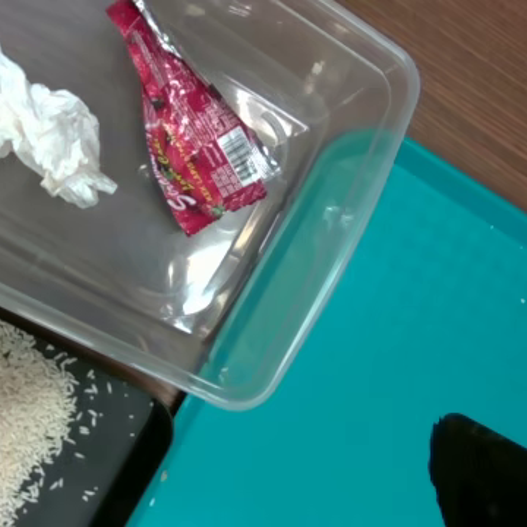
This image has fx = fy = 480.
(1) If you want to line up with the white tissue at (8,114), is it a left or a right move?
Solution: The white tissue at (8,114)? left.
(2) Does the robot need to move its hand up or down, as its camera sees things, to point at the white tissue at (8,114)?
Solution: In the picture, up.
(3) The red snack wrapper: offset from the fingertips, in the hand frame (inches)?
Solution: 0.2 in to the right, 0.0 in up and 8.3 in forward to reach the red snack wrapper.
